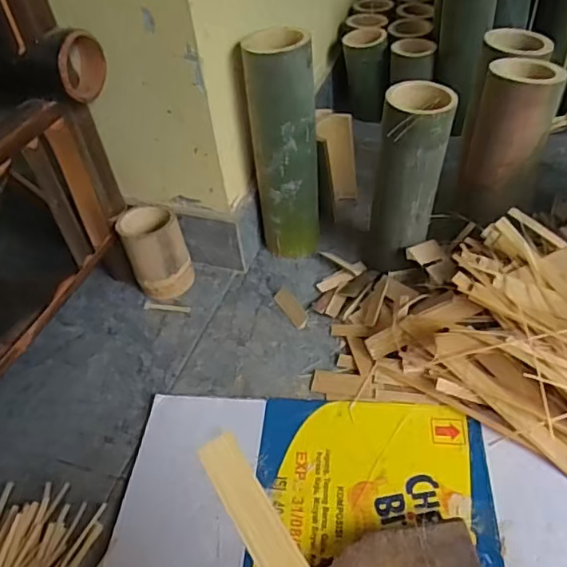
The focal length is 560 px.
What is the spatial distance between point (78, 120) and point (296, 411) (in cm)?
46.1

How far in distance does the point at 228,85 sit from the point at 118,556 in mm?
584

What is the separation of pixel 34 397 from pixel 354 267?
0.493 m

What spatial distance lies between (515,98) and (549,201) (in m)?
0.299

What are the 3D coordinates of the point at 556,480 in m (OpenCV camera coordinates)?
(0.290, 0.210, 0.592)

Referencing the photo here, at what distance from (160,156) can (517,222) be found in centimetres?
49.0

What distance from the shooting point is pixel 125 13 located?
0.651 metres

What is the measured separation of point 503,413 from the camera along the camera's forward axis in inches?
25.05

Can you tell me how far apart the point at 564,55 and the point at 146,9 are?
770mm

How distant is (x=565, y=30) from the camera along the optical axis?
98.9 cm

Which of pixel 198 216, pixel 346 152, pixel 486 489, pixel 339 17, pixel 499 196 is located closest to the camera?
pixel 486 489

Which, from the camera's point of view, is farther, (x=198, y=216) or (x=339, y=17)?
(x=339, y=17)

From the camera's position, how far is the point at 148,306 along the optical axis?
33.51 inches

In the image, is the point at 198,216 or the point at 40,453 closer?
the point at 40,453

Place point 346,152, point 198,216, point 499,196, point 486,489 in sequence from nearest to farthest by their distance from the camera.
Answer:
point 486,489
point 499,196
point 198,216
point 346,152

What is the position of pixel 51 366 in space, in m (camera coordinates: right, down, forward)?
(-0.326, 0.116, 0.780)

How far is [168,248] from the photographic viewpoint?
2.624ft

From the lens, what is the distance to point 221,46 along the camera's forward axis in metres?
0.707

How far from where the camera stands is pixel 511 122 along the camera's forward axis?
2.320 feet

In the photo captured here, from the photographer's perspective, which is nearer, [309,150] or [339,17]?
[309,150]

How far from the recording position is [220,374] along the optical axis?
0.746m

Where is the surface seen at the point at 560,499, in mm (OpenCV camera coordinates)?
(288, 225, 579)

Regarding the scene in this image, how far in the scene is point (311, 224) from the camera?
2.937 ft
